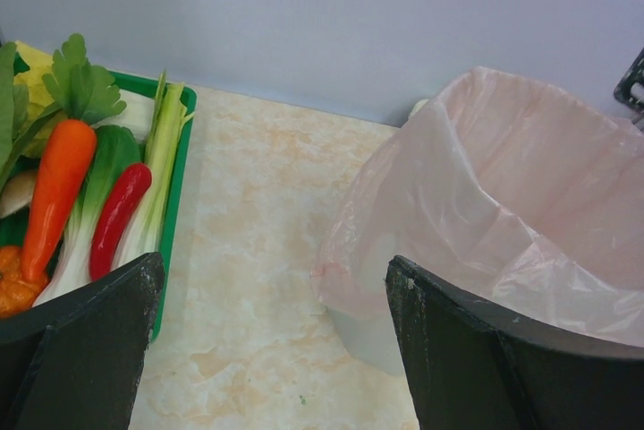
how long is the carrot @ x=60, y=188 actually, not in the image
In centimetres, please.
16.4 centimetres end to end.

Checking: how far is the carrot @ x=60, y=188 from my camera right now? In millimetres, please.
Around 374 millimetres.

